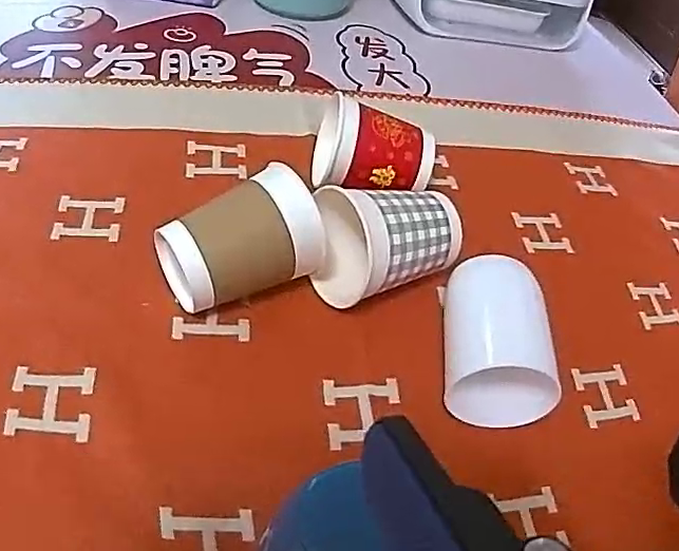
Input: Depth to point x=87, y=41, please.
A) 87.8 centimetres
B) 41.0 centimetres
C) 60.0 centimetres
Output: C
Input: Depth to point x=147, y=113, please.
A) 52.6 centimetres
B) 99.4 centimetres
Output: A
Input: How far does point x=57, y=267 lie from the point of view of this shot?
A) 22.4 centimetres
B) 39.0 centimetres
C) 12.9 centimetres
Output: B
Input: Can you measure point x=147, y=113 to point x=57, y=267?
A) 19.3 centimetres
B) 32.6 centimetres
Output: A
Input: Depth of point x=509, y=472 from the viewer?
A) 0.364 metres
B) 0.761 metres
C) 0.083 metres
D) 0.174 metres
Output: A
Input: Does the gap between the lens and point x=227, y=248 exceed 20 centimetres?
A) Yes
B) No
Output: A
